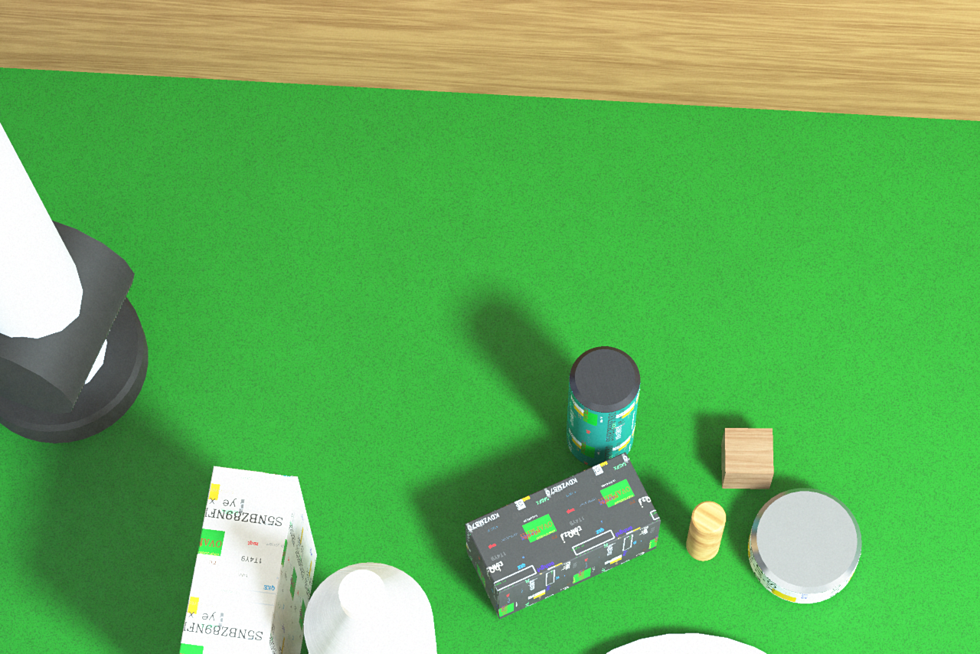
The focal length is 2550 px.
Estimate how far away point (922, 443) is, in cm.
202.2
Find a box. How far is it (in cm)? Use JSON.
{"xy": [562, 535], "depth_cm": 192.0}
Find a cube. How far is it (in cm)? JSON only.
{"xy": [747, 458], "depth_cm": 197.9}
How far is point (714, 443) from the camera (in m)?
2.024
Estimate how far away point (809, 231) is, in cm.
209.2
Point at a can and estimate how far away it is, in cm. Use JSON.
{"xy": [602, 404], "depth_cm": 189.4}
